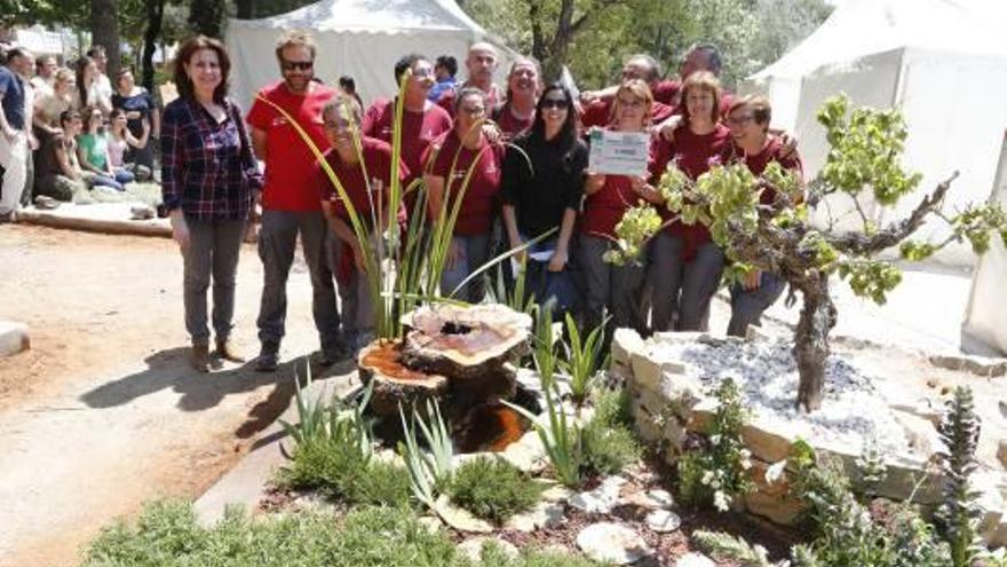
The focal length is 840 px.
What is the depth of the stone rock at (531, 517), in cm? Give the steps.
Endpoints: (504, 523), (564, 510)
True size: about 22.1 cm
Size in the image = sqrt((564 - 504)^2 + (523 - 510)^2) = 61 px
Depth = focal length * true size / size in the image = 840 * 22.1 / 61 = 304.3 cm
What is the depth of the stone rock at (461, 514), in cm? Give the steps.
Endpoints: (436, 499), (490, 533)
True size: about 22.6 cm
Size in the image = sqrt((490 - 436)^2 + (533 - 499)^2) = 64 px
Depth = focal length * true size / size in the image = 840 * 22.6 / 64 = 296.6 cm
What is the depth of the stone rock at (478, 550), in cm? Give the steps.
Endpoints: (458, 547), (519, 552)
True size: about 20.8 cm
Size in the image = sqrt((519 - 458)^2 + (552 - 547)^2) = 61 px
Depth = focal length * true size / size in the image = 840 * 20.8 / 61 = 286.4 cm
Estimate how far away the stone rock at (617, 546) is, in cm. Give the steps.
Endpoints: (576, 536), (649, 550)
True size: about 26.0 cm
Size in the image = sqrt((649 - 576)^2 + (550 - 536)^2) = 74 px
Depth = focal length * true size / size in the image = 840 * 26.0 / 74 = 295.1 cm
